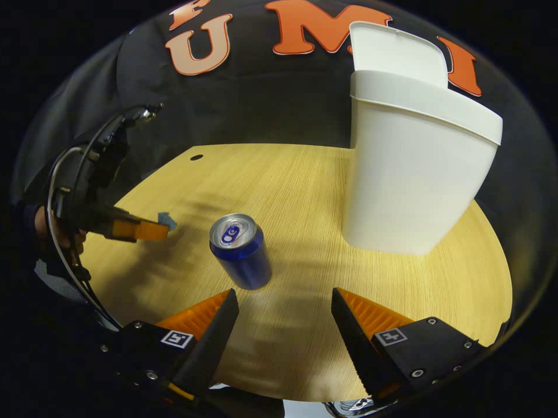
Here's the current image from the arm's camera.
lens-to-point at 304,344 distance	6 inches
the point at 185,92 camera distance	19 inches
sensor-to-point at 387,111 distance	5 inches
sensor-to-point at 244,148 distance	24 inches
